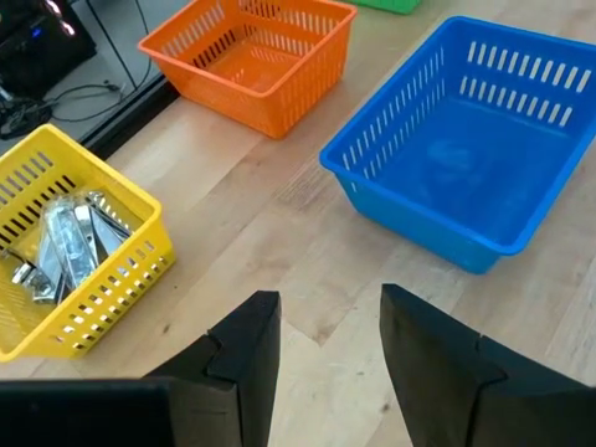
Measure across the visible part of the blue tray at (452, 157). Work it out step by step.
Actual size ≈ 11.4 cm
Opposite edges: (398, 71), (568, 178)
Size in pixels = √((568 - 398)² + (178 - 71)²) = 201 px
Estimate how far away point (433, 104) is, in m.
0.294
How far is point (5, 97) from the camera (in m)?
2.009
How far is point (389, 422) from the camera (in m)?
0.197
